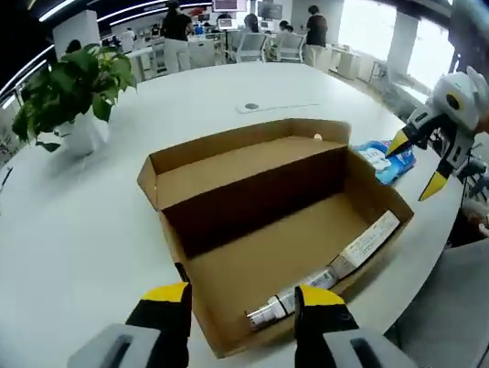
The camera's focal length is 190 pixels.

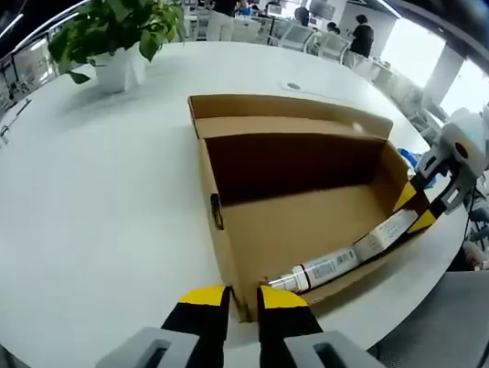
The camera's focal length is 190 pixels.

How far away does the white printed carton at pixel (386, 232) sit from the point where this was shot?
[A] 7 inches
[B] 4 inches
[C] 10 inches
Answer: [A] 7 inches
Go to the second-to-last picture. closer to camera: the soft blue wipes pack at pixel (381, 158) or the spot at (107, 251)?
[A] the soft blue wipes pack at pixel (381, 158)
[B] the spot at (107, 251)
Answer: [B] the spot at (107, 251)
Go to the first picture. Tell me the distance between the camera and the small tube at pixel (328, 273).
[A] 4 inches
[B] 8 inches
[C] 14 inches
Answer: [B] 8 inches
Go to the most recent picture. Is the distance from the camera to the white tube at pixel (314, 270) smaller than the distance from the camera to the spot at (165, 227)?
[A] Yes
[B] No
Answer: [A] Yes
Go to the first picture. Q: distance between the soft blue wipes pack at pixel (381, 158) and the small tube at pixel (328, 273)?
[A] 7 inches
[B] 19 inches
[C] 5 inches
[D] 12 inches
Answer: [D] 12 inches
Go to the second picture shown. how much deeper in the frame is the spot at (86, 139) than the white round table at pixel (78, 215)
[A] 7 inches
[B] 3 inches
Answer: [B] 3 inches
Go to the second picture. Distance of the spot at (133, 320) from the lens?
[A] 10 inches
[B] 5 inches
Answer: [B] 5 inches
